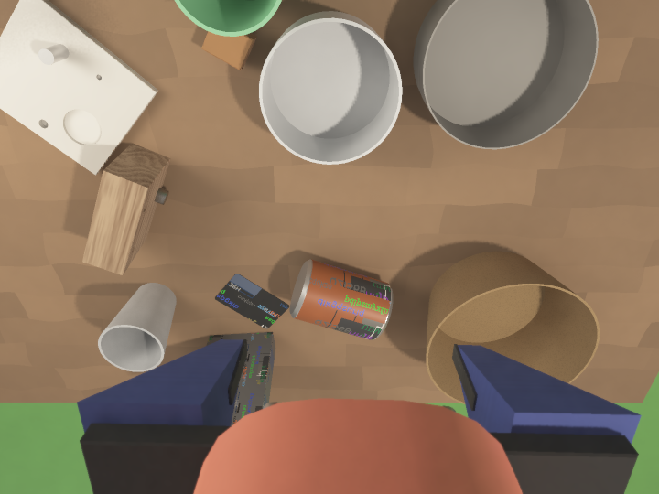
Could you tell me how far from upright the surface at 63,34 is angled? 90 degrees
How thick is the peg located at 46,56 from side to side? 14 millimeters
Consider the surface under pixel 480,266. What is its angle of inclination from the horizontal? 77 degrees
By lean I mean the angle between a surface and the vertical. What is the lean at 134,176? 0 degrees
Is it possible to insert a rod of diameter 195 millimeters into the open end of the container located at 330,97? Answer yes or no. no
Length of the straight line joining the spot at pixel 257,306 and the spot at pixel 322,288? 131 millimeters
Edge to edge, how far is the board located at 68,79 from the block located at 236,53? 70 millimeters
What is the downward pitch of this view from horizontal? 58 degrees
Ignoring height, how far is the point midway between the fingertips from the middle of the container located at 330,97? 3 millimeters
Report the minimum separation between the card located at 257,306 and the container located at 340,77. 203 millimeters
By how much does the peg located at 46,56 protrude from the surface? 29 millimeters
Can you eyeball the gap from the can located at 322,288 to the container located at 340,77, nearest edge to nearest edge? 138 millimeters
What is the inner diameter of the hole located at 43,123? 9 millimeters
